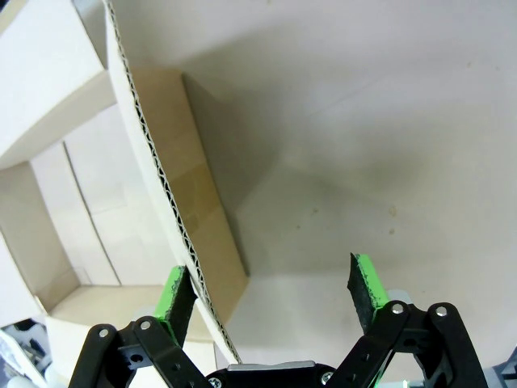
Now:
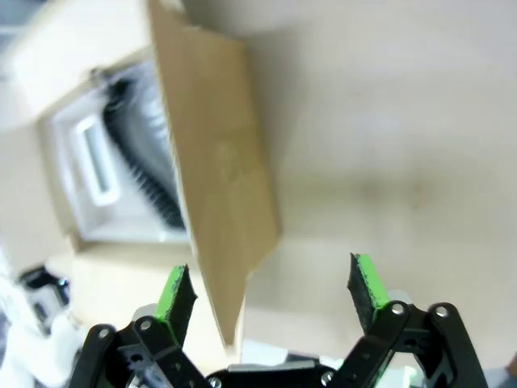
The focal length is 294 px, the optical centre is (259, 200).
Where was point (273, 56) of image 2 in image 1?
[213, 82]
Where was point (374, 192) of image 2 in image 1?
[344, 222]
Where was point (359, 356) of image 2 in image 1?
on the gripper
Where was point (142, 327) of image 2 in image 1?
on the gripper
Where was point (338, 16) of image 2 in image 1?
[283, 25]
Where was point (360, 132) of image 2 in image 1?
[321, 158]
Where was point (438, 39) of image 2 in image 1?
[404, 39]
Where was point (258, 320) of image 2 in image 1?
[240, 354]
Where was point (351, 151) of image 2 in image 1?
[313, 181]
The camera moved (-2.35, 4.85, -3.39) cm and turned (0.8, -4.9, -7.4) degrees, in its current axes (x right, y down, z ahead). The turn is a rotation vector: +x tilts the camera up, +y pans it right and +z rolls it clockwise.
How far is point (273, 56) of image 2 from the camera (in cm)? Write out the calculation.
In image 1: (213, 82)
Lens distortion: too large to triangulate
Depth ≈ 31.4 cm
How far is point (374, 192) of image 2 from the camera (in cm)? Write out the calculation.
In image 1: (344, 222)
Lens distortion: too large to triangulate
Depth ≈ 32.0 cm
